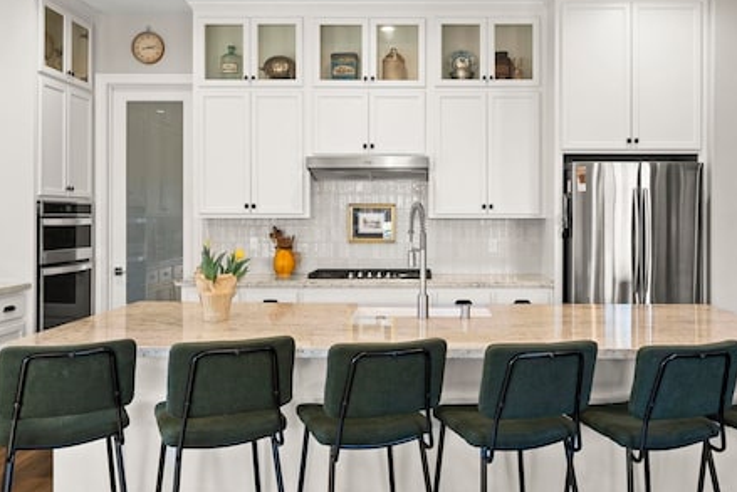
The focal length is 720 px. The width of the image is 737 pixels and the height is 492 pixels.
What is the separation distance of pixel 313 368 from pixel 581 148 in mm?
2610

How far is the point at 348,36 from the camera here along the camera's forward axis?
5084 mm

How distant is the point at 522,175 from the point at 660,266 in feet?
3.71

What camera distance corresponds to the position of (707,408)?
7.63ft

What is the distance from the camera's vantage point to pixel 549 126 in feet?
15.7

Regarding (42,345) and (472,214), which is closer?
(42,345)

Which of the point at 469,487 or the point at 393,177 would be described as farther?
the point at 393,177

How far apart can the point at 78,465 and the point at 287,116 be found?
2.86m

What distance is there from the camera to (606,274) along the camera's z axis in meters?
4.46

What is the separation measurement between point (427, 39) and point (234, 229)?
2.00 metres

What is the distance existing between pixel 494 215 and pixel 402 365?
9.60 ft

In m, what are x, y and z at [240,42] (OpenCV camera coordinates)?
(-0.89, -1.43, 5.12)

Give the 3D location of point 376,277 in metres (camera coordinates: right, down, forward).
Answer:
(0.06, 0.22, 5.01)

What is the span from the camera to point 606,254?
14.6 ft

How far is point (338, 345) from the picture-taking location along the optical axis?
2289 millimetres

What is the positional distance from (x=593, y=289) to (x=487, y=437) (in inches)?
96.5

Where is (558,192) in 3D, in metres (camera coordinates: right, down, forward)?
(1.24, -0.35, 4.63)

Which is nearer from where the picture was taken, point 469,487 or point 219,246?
point 469,487

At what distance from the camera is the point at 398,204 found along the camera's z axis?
5.42 m

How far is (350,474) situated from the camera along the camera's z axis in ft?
9.36

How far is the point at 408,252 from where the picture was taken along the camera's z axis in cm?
540
